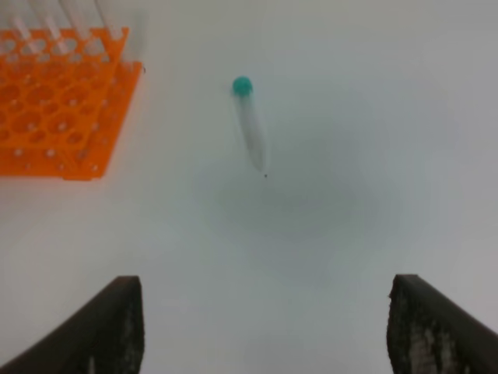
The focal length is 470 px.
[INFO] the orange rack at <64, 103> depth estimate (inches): 18.2
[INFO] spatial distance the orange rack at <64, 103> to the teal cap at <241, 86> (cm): 18.0
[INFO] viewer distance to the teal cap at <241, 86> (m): 0.508
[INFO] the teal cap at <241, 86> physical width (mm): 21
